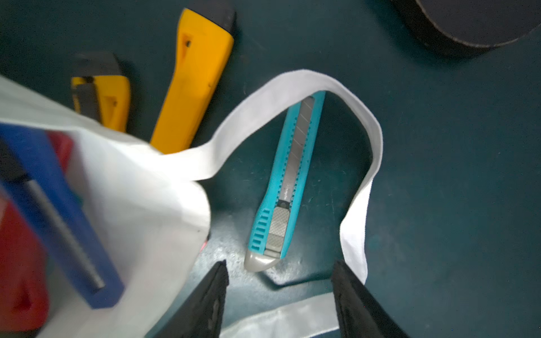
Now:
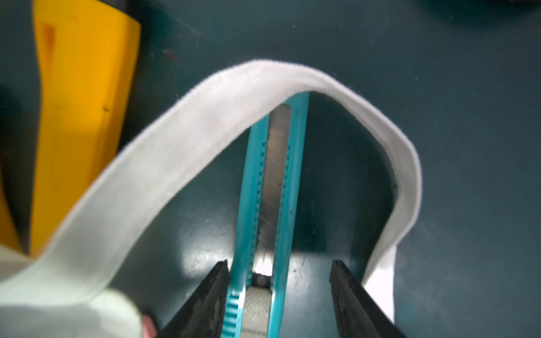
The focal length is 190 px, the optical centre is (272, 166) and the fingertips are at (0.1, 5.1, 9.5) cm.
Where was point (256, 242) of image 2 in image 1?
[283, 179]
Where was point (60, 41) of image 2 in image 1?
[193, 45]
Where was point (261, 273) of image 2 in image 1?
[283, 200]
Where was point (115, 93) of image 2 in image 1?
[215, 77]
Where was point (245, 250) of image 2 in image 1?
[276, 183]
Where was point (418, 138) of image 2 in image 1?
[384, 127]
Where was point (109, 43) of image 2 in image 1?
[219, 49]
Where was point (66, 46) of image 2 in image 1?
[195, 48]
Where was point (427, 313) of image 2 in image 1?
[386, 243]
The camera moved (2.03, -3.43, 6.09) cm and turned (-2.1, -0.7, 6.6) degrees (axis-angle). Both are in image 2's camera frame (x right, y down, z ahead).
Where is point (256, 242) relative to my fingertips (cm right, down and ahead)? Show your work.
In image 1: (283, 179)
Lens distortion: small
With the camera's turn undone = (283, 179) rotated by (2.1, 0.7, -6.6) degrees = (286, 171)
Parallax in y = 171 - 242 = -71 px
Pixels from centre = 171 - 166 = 5 px
Depth = (focal length * move down - pixels from centre * move ahead) / parallax = (190 * (-3.43) - 5 * 6.09) / (-71) = (-651.7 - 30.45) / (-71) = -682.15 / (-71) = 9.6 cm
Right of the camera ≈ -0.8 cm
Down from the camera ≈ 3.6 cm
From the fingertips = (right, down, depth) - fingertips = (-0.8, 3.6, 9.6) - (0.1, 5.1, 9.5) = (-0.9, -1.5, 0.1) cm
Is that point where the fingertips would close? maybe
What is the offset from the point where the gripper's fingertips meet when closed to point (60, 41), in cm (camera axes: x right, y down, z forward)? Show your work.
In image 1: (193, 45)
Lens distortion: small
With the camera's turn undone = (193, 45) rotated by (2.1, 0.7, -6.6) degrees = (180, 46)
Parallax in x = 180 - 60 = 120 px
Pixels from centre = 180 - 272 = -92 px
Depth = (focal length * move right - pixels from centre * move ahead) / parallax = (190 * 2.03 - (-92) * 6.09) / 120 = (385.7 - (-560.28)) / 120 = 945.98 / 120 = 7.9 cm
Right of the camera ≈ -8.9 cm
Down from the camera ≈ -4.8 cm
From the fingertips = (right, down, depth) - fingertips = (-8.9, -4.8, 7.9) - (0.1, 5.1, 9.5) = (-9.0, -9.9, -1.6) cm
Is that point where the fingertips would close? no
